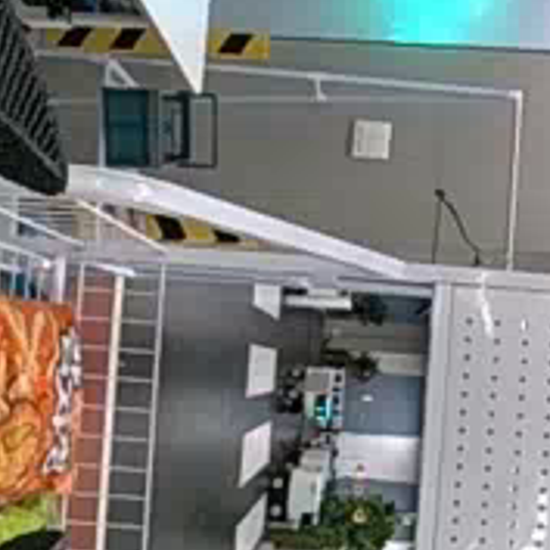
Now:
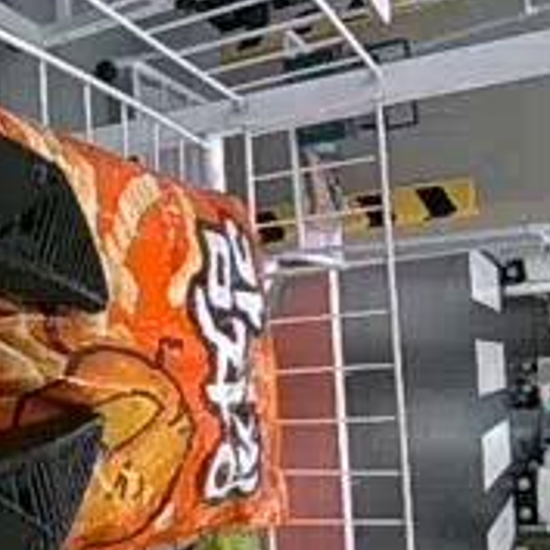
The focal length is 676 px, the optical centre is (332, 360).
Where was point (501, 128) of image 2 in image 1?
[287, 180]
